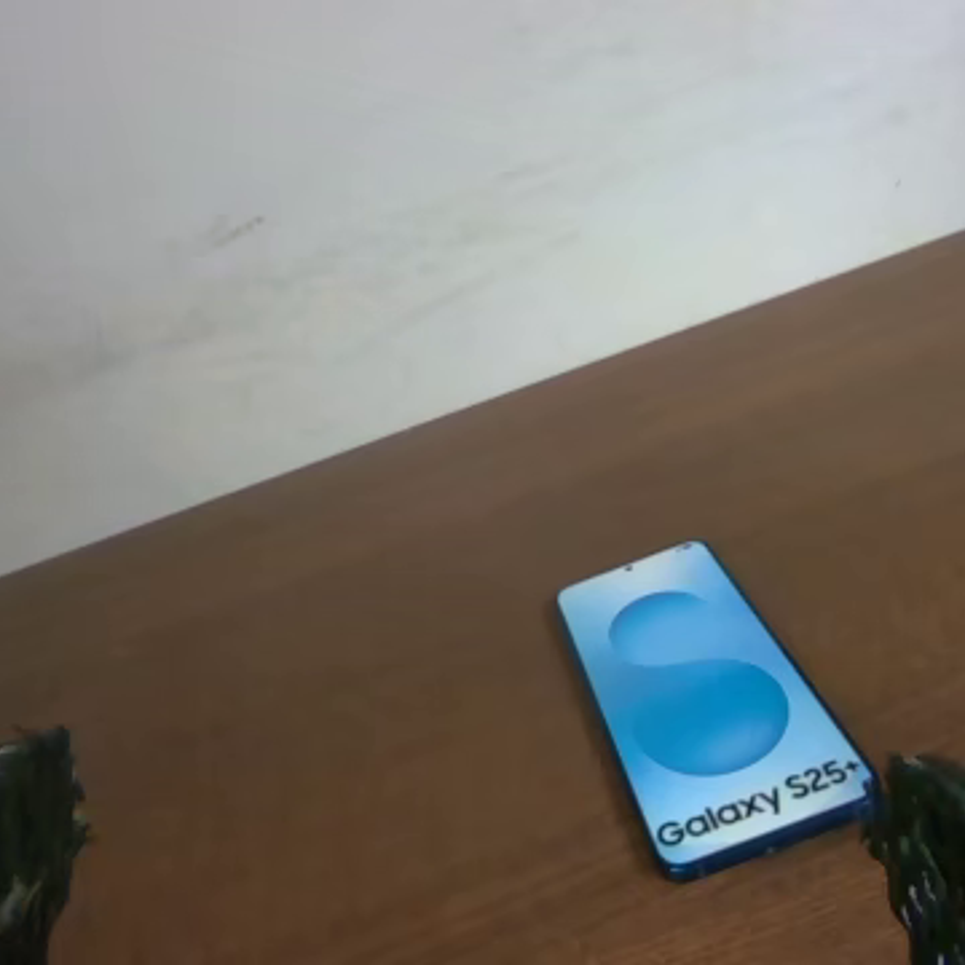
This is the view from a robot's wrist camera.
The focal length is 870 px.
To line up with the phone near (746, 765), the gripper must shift right.
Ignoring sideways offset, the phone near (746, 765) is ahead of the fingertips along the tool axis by 0.154m.
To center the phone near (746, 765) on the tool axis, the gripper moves 0.086m right and 0.144m down.
